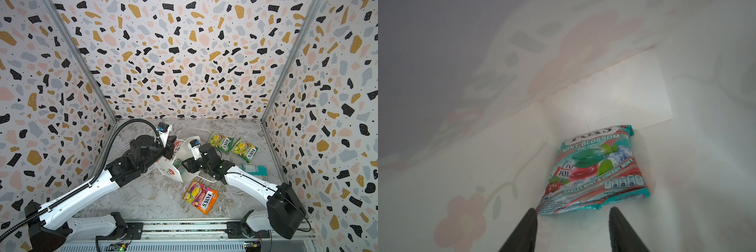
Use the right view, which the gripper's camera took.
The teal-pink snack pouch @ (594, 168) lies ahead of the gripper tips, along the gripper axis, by 10.2 centimetres.
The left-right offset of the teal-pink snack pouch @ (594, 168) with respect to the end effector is 3.1 centimetres to the right.
